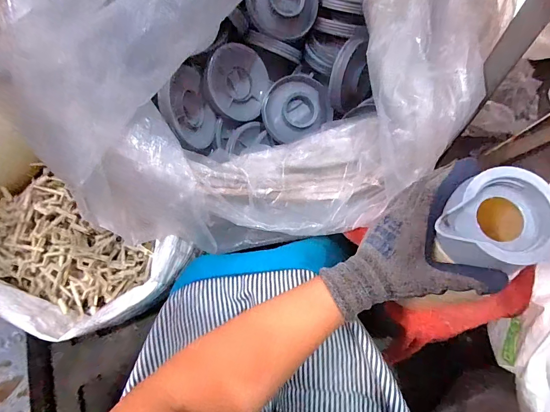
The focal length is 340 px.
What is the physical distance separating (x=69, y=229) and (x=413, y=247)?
1.731 feet

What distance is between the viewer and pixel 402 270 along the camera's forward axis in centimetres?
31.6

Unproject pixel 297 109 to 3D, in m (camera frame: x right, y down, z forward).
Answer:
(0.045, -0.190, 0.667)

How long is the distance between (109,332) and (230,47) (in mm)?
637

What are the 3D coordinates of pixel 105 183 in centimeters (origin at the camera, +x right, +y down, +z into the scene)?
(-22.2, -2.9, 44.9)

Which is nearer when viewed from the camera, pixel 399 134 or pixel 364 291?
pixel 364 291

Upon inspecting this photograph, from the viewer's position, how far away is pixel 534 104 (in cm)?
95.6

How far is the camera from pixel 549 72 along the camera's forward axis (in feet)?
3.418

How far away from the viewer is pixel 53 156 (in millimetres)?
444

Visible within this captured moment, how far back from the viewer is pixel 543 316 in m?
0.464

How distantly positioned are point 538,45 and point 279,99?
857 millimetres

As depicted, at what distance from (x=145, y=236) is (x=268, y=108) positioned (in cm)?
33.4

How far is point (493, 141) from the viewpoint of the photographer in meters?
0.927

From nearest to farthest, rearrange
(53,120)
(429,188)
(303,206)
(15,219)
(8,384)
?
1. (429,188)
2. (53,120)
3. (303,206)
4. (15,219)
5. (8,384)

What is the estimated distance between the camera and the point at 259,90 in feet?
2.256

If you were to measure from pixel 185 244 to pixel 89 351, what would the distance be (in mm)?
374

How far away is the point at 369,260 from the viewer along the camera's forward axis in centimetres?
33.5

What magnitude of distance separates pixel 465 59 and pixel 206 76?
414 millimetres

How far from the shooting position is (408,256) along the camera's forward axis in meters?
0.316

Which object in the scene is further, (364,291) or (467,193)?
(364,291)

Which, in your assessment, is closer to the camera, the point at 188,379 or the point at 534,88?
the point at 188,379

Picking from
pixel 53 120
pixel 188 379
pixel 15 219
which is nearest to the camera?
pixel 188 379

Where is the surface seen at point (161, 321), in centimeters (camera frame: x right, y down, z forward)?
(-15.1, 15.4, 45.2)
